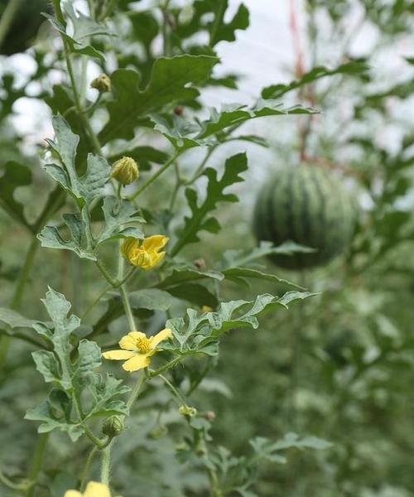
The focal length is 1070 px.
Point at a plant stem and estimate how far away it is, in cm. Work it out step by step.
Location: (155, 176)
Opposite edges: (130, 200), (180, 152)
Size in pixels = √((180 - 130)² + (200 - 152)²) = 69 px
Real size ≈ 4.1 cm
Depth = focal length · real size / size in pixels = 1070 · 4.1 / 69 = 63.6 cm
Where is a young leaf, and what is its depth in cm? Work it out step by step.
Location: (219, 123)
Opposite edges: (154, 128), (315, 108)
Size in pixels = √((315 - 154)² + (128 - 108)²) = 162 px
Real size ≈ 9.7 cm
Depth = focal length · real size / size in pixels = 1070 · 9.7 / 162 = 64.1 cm
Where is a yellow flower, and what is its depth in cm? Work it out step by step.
Location: (137, 349)
Opposite edges: (106, 358), (170, 331)
Size in pixels = √((170 - 106)² + (358 - 331)²) = 69 px
Real size ≈ 3.7 cm
Depth = focal length · real size / size in pixels = 1070 · 3.7 / 69 = 57.4 cm
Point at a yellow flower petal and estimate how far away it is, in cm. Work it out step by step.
Location: (118, 354)
Opposite edges: (102, 354), (134, 354)
Size in pixels = 134 - 102 = 32 px
Real size ≈ 1.7 cm
Depth = focal length · real size / size in pixels = 1070 · 1.7 / 32 = 56.8 cm
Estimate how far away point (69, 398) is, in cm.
54.0
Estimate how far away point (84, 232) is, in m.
0.591
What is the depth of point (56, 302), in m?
0.552
